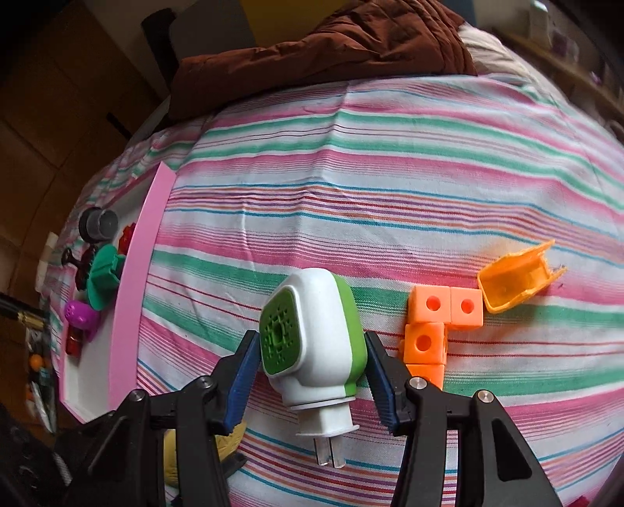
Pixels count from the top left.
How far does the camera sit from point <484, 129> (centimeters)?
15 cm

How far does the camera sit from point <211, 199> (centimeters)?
20 cm

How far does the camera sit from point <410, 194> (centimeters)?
15 cm

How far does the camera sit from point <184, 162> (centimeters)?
26 cm

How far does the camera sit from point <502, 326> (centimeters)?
10 cm

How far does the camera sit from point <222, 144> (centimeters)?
24 cm

